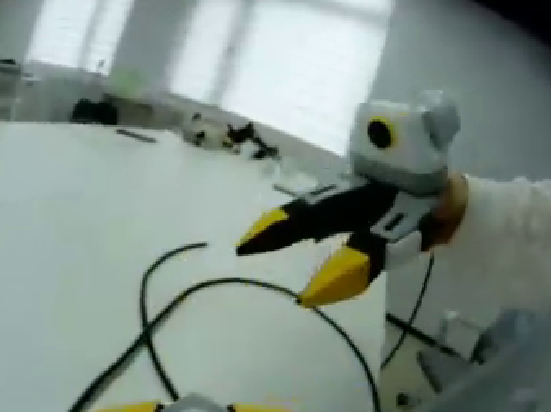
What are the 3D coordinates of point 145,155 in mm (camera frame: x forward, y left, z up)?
(1044, 407, 169)

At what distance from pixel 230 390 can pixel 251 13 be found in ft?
9.153

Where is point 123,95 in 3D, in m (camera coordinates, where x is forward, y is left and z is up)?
(2.776, 1.306, 1.036)

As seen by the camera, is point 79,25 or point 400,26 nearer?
point 400,26

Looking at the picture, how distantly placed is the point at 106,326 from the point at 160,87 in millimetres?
2848

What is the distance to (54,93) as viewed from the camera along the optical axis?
1.647 m

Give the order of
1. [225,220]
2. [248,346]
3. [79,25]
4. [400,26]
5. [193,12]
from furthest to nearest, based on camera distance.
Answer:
[79,25], [193,12], [400,26], [225,220], [248,346]

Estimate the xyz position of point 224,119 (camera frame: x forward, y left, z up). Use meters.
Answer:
(2.657, 0.383, 0.687)

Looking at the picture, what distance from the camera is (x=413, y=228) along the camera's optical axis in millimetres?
239

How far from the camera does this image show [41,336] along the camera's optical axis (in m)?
0.232

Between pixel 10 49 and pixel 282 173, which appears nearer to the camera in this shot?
pixel 282 173

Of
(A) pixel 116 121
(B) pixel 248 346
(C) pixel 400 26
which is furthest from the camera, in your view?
(C) pixel 400 26

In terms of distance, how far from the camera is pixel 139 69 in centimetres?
278.2

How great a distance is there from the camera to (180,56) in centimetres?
267.4

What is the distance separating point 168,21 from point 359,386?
3.100 meters

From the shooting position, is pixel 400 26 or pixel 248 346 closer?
pixel 248 346

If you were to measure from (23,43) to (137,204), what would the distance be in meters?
4.212

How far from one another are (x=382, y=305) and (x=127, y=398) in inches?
20.96

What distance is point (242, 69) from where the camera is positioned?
2.575 m

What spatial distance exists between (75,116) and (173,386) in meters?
1.504

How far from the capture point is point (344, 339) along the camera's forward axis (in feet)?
1.507

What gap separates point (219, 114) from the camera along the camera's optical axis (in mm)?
2664

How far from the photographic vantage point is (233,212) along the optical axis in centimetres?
80.8
